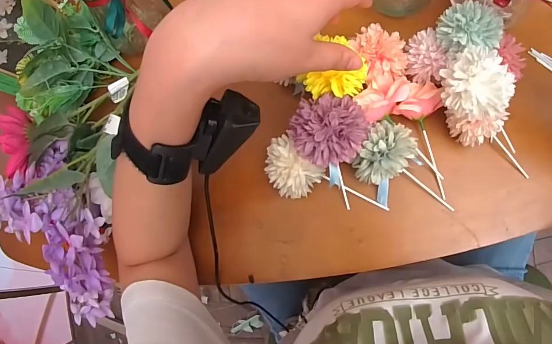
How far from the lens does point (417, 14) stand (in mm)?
333

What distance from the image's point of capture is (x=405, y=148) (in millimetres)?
286

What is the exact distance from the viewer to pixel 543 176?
28.7 cm

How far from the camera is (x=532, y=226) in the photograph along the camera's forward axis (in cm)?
28.8

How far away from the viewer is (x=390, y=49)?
30.2 centimetres

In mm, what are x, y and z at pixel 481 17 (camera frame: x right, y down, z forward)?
(172, -135, 249)

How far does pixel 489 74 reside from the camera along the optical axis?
0.232 meters

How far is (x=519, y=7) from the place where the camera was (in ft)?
0.972

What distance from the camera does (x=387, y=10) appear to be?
335 mm

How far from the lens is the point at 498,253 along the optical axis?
1.592ft
